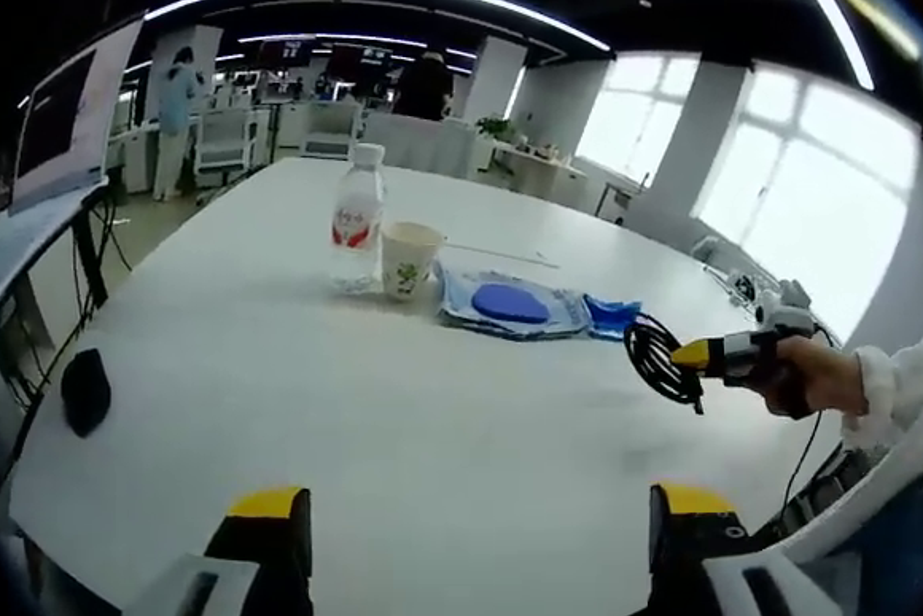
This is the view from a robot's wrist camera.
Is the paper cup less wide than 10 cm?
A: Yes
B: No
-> A
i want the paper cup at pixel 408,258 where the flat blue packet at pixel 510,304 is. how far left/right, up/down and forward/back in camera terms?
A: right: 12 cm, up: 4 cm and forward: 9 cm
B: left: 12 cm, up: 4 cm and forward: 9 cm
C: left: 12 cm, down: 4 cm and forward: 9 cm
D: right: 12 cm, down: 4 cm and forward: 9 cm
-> D
